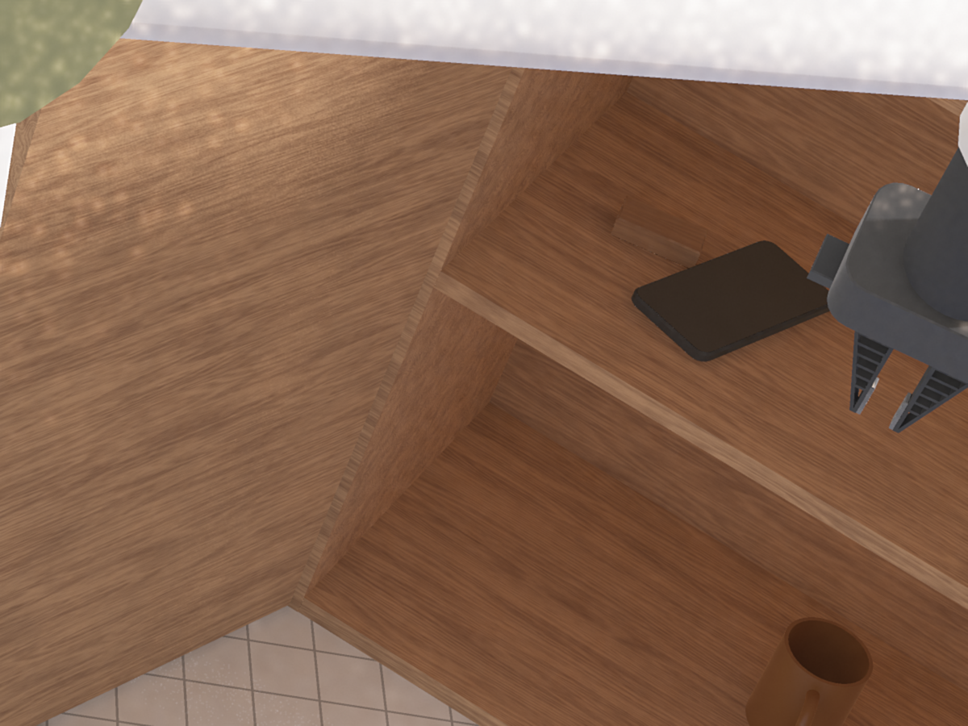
The camera is separated from point x=767, y=97 by 2.45m.
The z-distance from the camera to point x=334, y=272 is 2.17m.
Measured from the camera, point x=925, y=105 is 2.40m away.
The distance from the camera to point x=912, y=385 is 2.34m.
